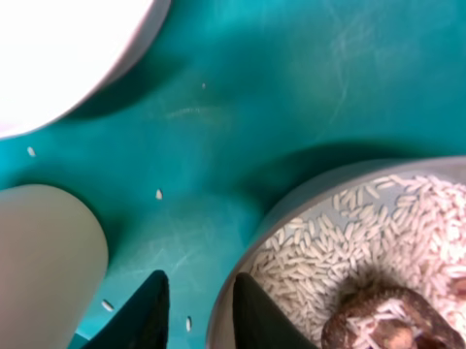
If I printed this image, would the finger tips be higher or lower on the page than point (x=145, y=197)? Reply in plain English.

The finger tips are lower in the image.

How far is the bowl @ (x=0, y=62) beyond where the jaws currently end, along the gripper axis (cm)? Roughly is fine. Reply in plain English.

Moving straight along its axis, the tool tip reaches the level of the bowl @ (x=0, y=62) after 5 centimeters.

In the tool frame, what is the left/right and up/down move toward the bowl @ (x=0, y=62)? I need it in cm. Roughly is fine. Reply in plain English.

The in-plane displacement from the gripper axis to the bowl @ (x=0, y=62) amounts to 8 centimeters to the left and 6 centimeters up.

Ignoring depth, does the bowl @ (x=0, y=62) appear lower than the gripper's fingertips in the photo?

No.

